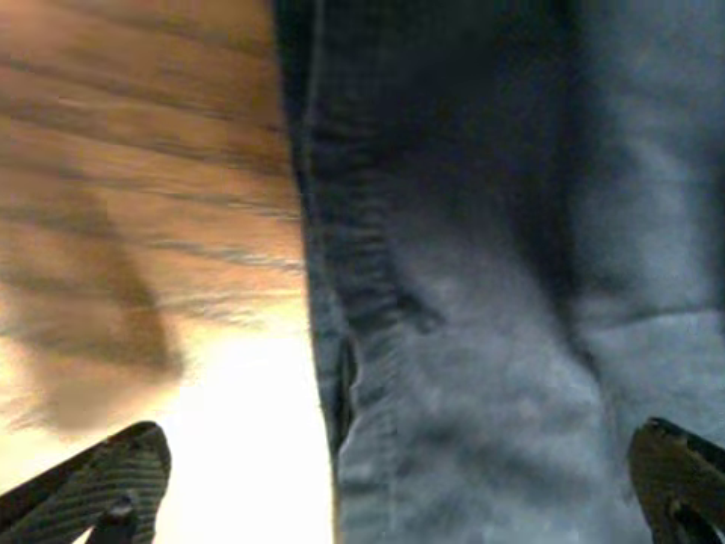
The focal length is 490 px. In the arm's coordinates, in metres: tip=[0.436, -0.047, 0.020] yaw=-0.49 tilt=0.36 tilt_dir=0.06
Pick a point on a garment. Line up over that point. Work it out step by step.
Garment: pixel (589, 165)
Going straight down, the gripper lands at: (363, 379)
Gap right in the picture ≈ 0.058 m
Gap up in the picture ≈ 0.051 m
Picture right, in the arm's axes = (cos(yaw), sin(yaw)) = (cos(-0.49), sin(-0.49)) = (0.882, -0.471)
Picture up, in the arm's axes = (-sin(yaw), cos(yaw)) = (0.471, 0.882)
Move = gap right * picture right + gap up * picture up = 0.058 * (0.882, -0.471) + 0.051 * (0.471, 0.882) = (0.075, 0.018) m
Target = tip + move = (0.436, -0.047) + (0.075, 0.018) = (0.511, -0.029) m
Length of the move = sqrt(0.075^2 + 0.018^2) = 0.077 m
Already lined up (within 0.02 m)? 0.077 >= 0.02, so no
